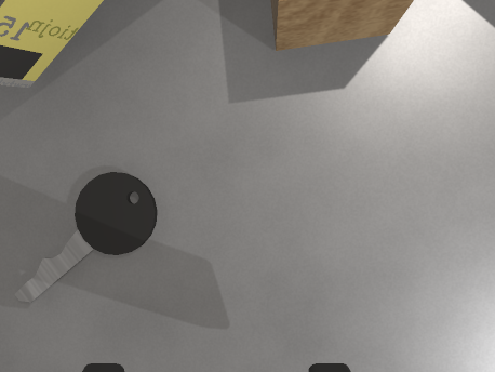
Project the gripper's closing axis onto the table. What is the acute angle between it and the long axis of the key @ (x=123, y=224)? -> 55°
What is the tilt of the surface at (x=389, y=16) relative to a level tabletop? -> 90°
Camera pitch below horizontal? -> 86°
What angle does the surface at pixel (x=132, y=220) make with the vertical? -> 90°
